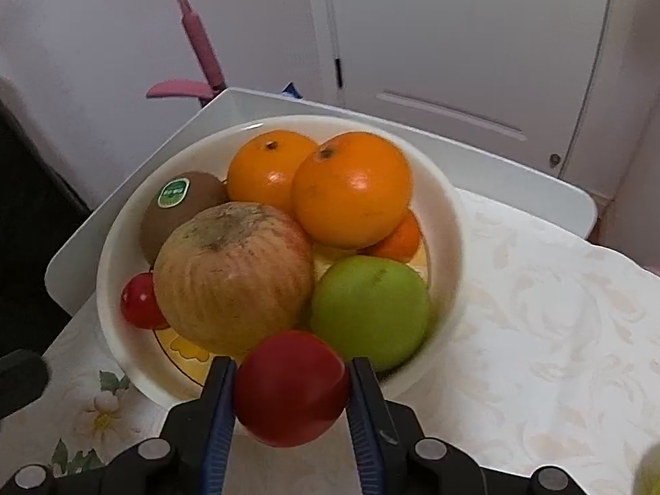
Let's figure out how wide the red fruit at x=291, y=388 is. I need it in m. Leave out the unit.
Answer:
0.033
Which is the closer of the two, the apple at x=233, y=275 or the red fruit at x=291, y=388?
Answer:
red fruit
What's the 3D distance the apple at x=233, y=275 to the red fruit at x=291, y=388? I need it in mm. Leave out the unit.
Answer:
62
